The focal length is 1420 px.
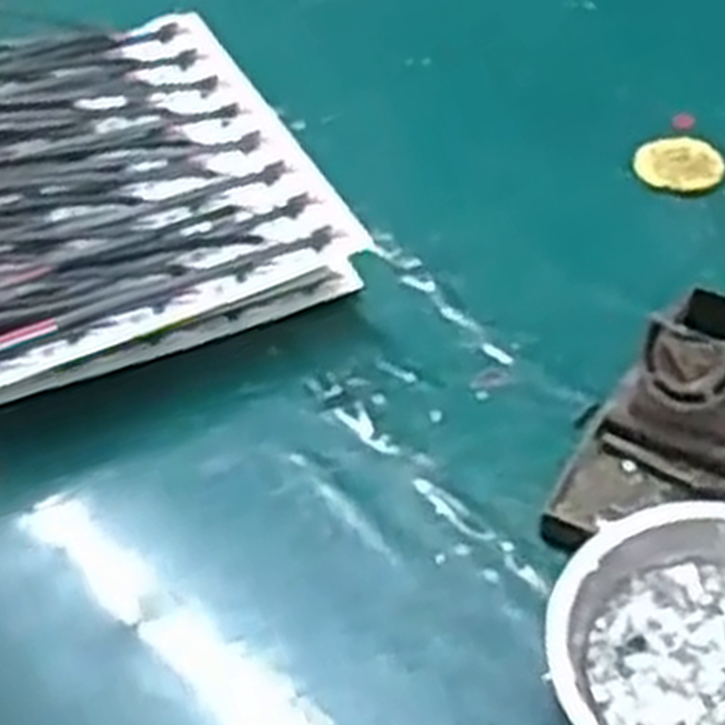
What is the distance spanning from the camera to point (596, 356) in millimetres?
669

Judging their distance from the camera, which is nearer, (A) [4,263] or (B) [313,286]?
(A) [4,263]

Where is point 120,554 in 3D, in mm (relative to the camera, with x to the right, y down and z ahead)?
(-97, 77, 588)

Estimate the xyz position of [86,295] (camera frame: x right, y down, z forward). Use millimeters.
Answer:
(-121, -30, 631)

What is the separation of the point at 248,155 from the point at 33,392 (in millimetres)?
160

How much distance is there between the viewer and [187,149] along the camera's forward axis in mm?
702

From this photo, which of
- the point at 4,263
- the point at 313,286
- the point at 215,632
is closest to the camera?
the point at 215,632

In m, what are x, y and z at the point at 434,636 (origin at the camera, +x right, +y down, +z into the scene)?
(0.029, 0.107, 0.561)

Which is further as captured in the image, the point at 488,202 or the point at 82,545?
the point at 488,202

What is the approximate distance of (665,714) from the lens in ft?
1.695

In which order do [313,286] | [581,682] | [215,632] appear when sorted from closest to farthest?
1. [581,682]
2. [215,632]
3. [313,286]

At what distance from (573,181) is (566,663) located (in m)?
0.338

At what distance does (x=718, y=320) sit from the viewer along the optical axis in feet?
2.177

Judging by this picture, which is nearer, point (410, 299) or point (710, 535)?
point (710, 535)

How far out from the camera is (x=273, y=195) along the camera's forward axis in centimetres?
68.7

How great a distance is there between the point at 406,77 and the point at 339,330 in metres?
0.236

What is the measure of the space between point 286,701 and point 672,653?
0.147 m

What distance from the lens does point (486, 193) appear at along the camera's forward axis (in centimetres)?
76.4

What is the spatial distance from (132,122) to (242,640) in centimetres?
28.0

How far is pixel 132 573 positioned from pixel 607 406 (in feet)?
0.710

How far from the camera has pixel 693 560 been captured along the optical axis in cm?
55.2

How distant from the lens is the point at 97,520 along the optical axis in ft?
1.962

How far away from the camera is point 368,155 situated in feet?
2.607
